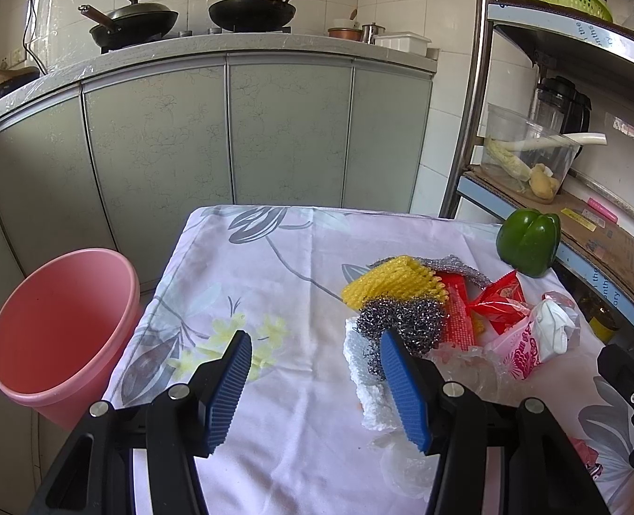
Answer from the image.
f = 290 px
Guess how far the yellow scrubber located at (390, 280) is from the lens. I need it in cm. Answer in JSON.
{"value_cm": 20}
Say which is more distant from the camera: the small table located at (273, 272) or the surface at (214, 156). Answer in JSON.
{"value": "surface at (214, 156)"}
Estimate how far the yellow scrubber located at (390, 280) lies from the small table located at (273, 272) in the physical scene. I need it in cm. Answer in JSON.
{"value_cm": 14}
